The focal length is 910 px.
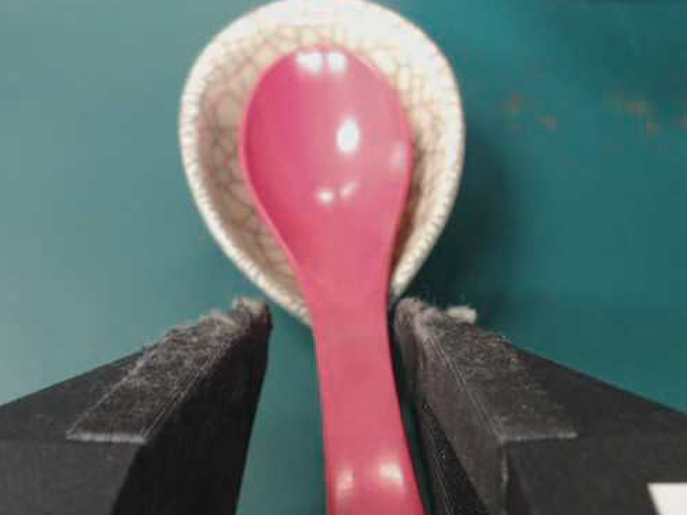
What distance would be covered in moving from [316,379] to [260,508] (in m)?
0.030

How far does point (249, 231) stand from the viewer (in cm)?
19.5

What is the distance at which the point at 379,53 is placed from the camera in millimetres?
214

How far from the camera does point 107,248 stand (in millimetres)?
214

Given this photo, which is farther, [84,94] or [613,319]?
[84,94]

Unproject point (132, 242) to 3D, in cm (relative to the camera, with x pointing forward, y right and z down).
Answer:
(21.5, -5.0, -0.3)

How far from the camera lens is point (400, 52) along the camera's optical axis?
0.692ft

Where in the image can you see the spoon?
[335, 238]

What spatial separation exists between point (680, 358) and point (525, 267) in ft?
0.128

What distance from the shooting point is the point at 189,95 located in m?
0.205

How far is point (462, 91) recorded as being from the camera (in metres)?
0.239

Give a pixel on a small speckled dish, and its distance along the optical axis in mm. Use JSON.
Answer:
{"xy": [223, 84], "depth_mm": 209}

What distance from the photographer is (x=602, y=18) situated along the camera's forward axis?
0.252 metres

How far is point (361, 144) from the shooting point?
0.658 ft

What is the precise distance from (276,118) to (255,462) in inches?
3.03

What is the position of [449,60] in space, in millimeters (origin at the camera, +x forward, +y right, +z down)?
(245, 28, -52)

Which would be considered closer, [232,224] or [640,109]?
[232,224]

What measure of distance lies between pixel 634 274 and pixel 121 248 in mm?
119
